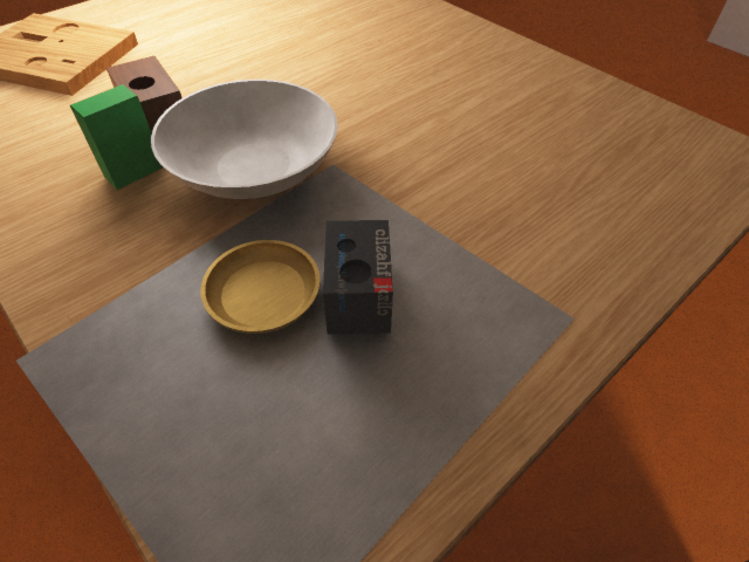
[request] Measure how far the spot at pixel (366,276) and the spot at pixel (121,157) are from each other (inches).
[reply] 11.4
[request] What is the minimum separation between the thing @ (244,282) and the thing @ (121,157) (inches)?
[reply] 6.3
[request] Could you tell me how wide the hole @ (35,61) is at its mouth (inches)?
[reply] 1.0
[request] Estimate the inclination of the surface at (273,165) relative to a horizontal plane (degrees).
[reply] 0
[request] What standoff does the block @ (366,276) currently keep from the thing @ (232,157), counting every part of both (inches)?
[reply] 2.7
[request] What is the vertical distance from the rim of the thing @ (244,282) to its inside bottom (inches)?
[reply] 0.5
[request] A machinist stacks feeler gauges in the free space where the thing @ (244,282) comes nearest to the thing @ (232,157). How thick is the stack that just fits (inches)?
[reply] 1.7
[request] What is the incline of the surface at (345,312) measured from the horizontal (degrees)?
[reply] 90
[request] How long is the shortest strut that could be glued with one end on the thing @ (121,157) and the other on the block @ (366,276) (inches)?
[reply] 8.8
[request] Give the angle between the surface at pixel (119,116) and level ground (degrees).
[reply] 90
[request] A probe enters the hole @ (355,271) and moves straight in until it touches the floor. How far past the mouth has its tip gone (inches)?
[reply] 0.3
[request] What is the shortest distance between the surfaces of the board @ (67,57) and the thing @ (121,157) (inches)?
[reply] 6.7
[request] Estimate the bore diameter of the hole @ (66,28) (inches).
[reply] 1.3
